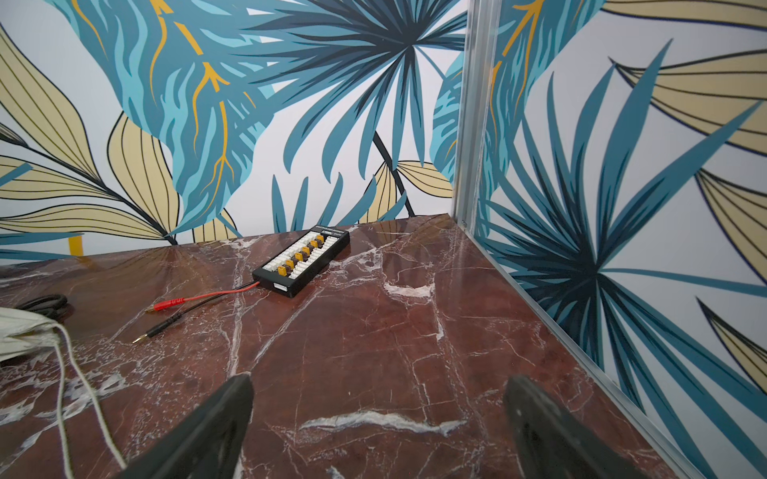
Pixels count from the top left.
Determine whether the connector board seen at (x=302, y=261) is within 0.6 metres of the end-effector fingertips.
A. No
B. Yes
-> B
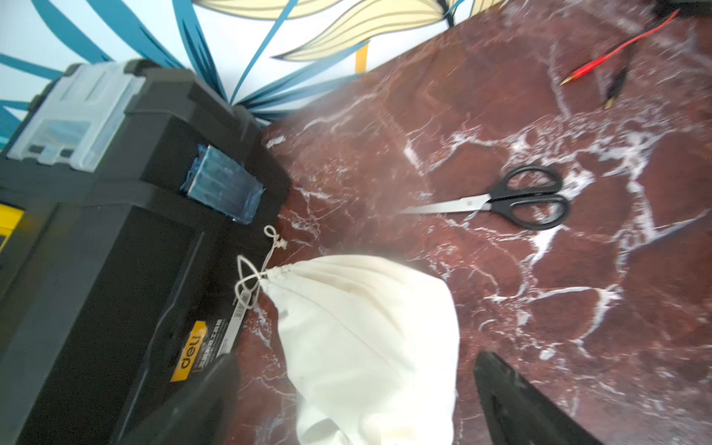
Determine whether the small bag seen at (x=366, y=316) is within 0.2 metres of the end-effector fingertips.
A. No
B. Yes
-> B
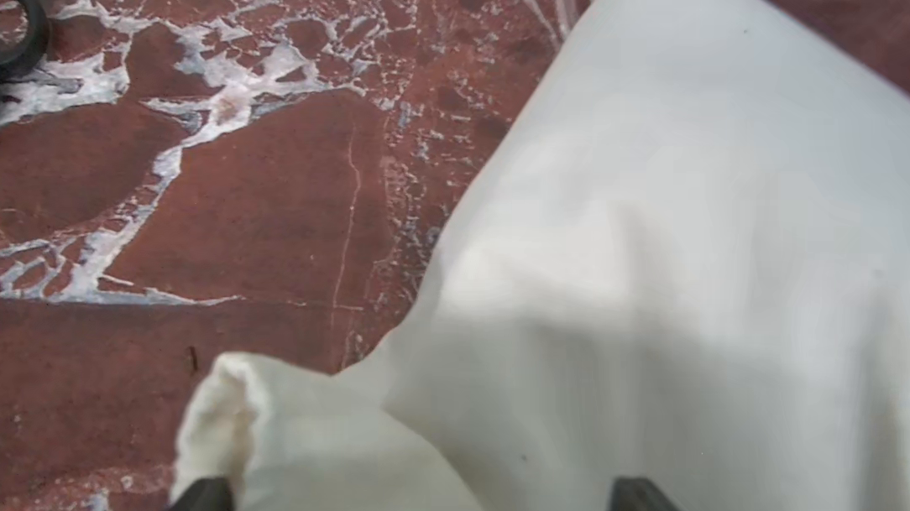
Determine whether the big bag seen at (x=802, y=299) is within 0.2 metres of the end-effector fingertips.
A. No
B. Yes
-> B
